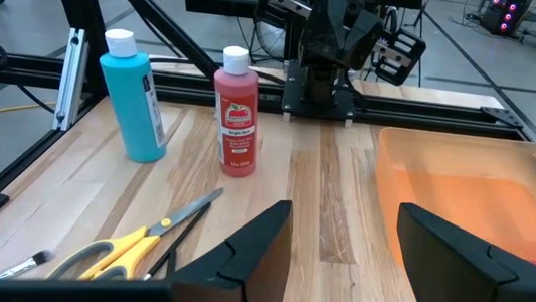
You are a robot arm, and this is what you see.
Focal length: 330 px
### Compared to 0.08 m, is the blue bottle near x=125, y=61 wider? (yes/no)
no

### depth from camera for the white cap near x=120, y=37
0.344 m

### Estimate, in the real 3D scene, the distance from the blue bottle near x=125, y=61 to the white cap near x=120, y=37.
0.025 m

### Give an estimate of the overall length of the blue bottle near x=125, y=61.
0.162 m

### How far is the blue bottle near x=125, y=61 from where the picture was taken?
0.355 m

